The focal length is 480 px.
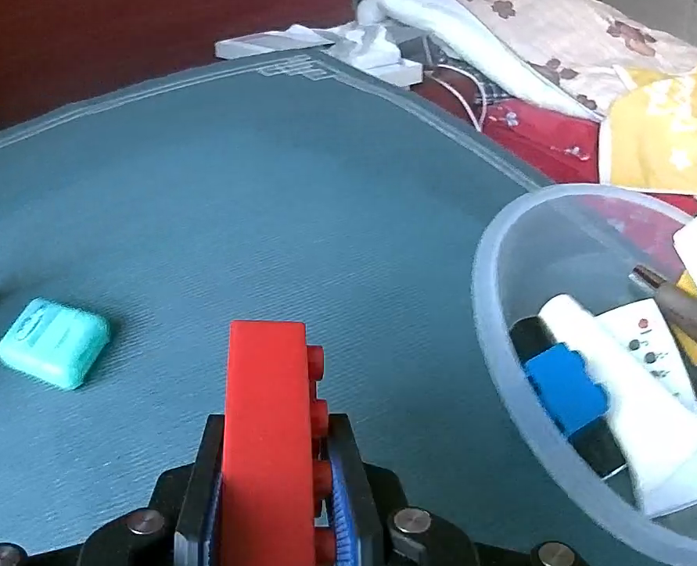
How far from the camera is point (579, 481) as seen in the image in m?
0.14

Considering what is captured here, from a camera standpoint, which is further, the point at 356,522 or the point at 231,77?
the point at 231,77

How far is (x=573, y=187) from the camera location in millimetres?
265

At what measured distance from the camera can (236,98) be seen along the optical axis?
0.43 metres

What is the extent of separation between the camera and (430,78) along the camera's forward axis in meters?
1.03

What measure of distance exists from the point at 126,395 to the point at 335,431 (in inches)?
4.90

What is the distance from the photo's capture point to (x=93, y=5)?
907mm

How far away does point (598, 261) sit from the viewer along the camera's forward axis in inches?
10.66

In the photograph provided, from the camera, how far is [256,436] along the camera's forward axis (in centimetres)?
9.6

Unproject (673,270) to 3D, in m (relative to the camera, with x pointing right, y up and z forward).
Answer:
(0.214, 0.012, 0.262)

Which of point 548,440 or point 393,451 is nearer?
point 548,440

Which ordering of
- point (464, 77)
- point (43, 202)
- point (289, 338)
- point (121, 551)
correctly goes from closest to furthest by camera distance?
point (121, 551), point (289, 338), point (43, 202), point (464, 77)

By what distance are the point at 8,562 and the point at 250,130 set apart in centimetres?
37.0

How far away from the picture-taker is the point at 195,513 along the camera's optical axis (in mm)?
75

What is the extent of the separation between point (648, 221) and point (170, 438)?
297 millimetres

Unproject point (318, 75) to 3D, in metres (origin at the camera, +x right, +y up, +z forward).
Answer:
(-0.026, 0.224, 0.486)

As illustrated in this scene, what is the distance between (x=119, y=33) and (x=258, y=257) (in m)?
1.08

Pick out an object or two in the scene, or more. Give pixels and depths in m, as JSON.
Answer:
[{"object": "red brick", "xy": [269, 435], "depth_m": 0.097}]
